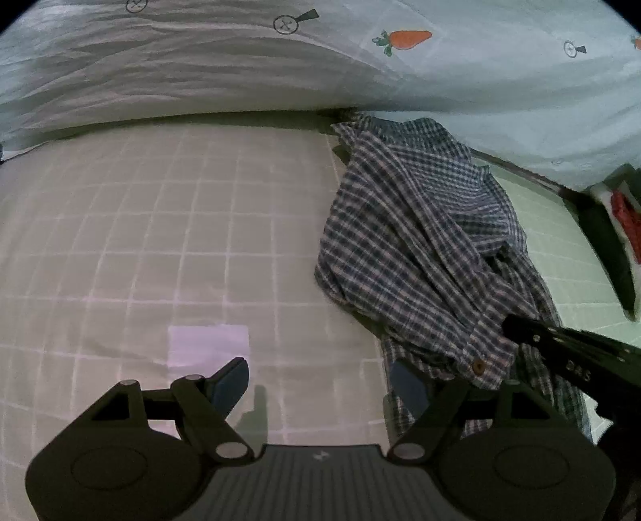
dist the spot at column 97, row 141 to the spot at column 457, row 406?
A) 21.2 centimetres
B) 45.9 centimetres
B
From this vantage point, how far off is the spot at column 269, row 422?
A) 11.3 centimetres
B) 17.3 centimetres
B
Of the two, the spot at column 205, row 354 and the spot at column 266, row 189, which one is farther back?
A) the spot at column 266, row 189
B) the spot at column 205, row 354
A
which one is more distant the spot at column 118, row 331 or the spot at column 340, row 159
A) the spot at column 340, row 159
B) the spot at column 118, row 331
A
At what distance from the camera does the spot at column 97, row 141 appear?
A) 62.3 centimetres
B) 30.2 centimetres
B
